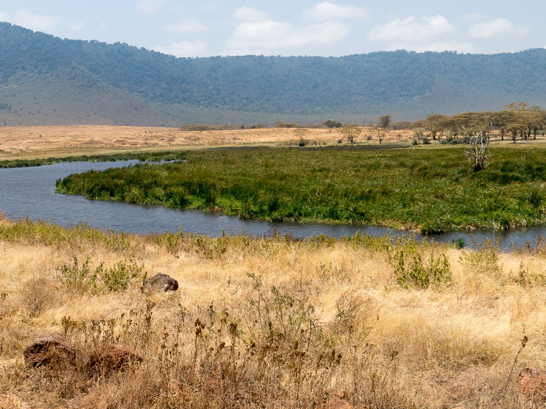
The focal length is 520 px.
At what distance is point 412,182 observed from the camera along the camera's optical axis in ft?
109

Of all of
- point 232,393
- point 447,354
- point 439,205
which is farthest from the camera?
point 439,205

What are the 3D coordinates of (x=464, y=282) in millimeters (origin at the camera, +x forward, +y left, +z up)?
(11393, -3871, -1580)

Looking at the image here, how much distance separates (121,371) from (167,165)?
42.2 meters

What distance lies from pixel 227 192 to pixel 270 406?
25.9 meters

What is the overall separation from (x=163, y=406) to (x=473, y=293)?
723 cm

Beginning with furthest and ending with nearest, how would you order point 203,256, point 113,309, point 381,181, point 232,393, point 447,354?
1. point 381,181
2. point 203,256
3. point 113,309
4. point 447,354
5. point 232,393

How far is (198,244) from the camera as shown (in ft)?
51.2

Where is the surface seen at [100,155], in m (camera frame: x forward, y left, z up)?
(73.95, 25.16, 7.06)

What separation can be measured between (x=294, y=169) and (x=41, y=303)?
1337 inches

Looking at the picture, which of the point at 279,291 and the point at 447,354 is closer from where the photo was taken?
the point at 447,354

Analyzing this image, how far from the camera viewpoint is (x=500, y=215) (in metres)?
24.7

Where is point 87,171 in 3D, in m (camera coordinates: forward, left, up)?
(47.85, 17.50, 3.10)

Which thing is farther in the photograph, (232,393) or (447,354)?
(447,354)

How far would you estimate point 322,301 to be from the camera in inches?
385

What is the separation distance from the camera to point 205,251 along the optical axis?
14.8 m

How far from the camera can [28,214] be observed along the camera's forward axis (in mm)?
27765

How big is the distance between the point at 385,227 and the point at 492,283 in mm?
13011

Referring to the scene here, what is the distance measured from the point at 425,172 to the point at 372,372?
33.7 m

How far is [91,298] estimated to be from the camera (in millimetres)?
9479

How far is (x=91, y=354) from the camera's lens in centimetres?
602

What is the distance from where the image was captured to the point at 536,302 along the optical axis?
390 inches

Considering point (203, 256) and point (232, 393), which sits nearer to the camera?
point (232, 393)
